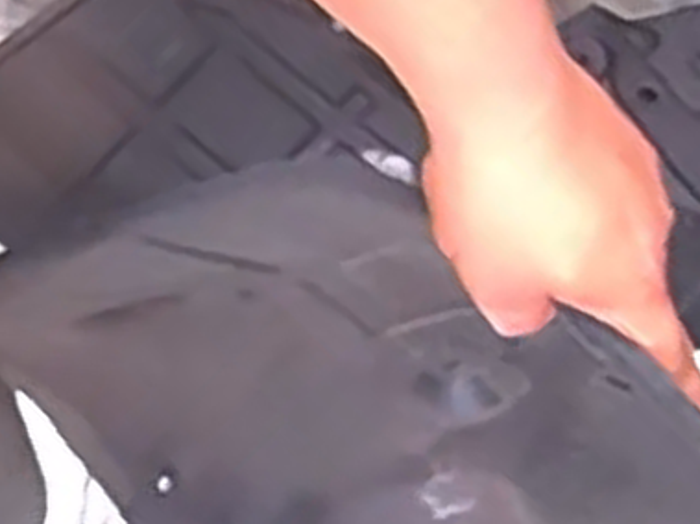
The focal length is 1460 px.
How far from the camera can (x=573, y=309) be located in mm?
545

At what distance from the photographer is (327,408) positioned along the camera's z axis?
91.0cm

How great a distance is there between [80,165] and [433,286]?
712 mm

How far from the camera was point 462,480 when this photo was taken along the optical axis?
101.1 centimetres

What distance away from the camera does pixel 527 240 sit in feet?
1.68

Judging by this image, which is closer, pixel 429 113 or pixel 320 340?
pixel 429 113

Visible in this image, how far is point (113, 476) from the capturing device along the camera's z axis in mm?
850

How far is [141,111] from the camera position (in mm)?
1441

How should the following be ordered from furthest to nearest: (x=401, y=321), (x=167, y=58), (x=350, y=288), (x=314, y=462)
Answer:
(x=167, y=58) > (x=314, y=462) > (x=401, y=321) > (x=350, y=288)

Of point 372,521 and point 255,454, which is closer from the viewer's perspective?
point 255,454

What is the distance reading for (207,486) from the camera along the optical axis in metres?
0.91

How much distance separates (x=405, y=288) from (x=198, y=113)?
2.308ft

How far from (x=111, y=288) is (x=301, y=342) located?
194mm

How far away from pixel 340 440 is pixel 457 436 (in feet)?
0.28

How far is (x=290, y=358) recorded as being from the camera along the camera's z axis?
2.762 ft

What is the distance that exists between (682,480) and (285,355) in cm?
27.3

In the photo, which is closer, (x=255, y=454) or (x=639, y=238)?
(x=639, y=238)

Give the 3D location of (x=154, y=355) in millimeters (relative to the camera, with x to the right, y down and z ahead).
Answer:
(-105, 50, 783)

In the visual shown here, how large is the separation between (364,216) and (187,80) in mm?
806

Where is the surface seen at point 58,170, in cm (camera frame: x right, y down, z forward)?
(-28.6, -8.9, 142.0)

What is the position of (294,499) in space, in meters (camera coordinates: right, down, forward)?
(-0.036, 0.155, 0.956)

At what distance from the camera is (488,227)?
1.690ft

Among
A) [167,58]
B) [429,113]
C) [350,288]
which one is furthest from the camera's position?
[167,58]
